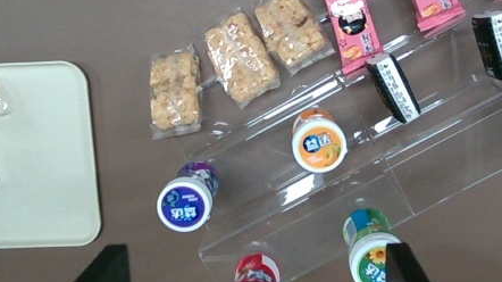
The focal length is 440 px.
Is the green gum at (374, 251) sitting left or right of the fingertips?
Right, no doubt.
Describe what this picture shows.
Seen from above, a grey-brown surface holds clear plastic trays, small white containers with colourful labels, wrapped snacks in clear, pink and black packaging, and part of a pale tray at the left.
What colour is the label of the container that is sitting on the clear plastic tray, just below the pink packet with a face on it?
Orange
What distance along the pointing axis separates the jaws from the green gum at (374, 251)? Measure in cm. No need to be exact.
It's 23 centimeters.
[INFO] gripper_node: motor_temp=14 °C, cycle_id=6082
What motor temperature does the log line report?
14 °C
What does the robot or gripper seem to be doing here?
It seems to be sorting or picking up small packaged snacks and containers.
